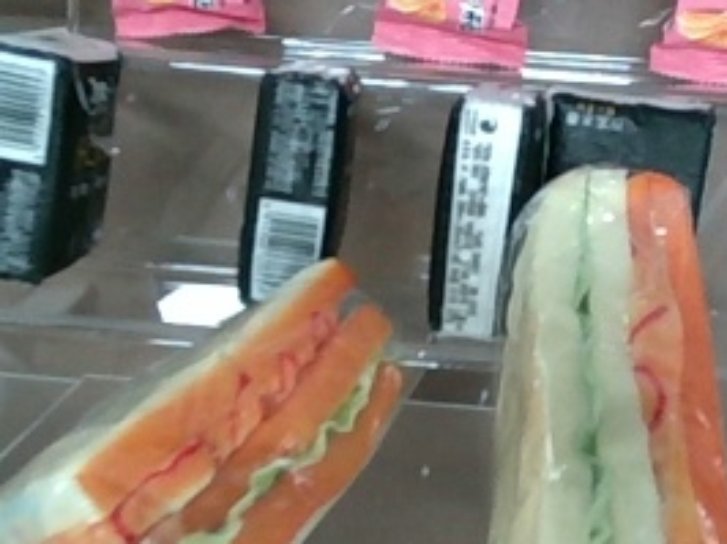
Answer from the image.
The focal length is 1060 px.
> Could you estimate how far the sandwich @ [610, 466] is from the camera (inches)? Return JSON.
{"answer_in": 9.8}
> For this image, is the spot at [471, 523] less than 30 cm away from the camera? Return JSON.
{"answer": false}
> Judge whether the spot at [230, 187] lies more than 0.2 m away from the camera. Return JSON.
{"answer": true}
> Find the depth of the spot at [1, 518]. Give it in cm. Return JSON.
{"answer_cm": 23.6}
